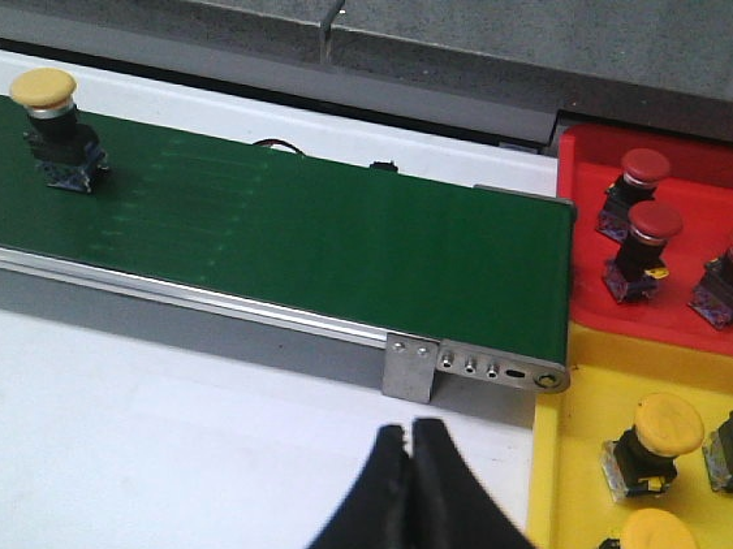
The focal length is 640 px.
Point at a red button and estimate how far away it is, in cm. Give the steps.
Pixel: (652, 217)
Endpoints: (630, 209), (681, 229)
Size in pixels = √((681 − 630)² + (229 − 209)²) = 55 px
True size ≈ 3.7 cm
Distance from the camera = focal length × true size / size in pixels = 640 × 3.7 / 55 = 43.1 cm
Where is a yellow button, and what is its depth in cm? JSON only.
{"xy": [659, 547], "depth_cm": 30.9}
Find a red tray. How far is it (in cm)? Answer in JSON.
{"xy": [723, 187], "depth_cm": 61.2}
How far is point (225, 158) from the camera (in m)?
0.48
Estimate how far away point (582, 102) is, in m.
0.58
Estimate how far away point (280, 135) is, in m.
0.62
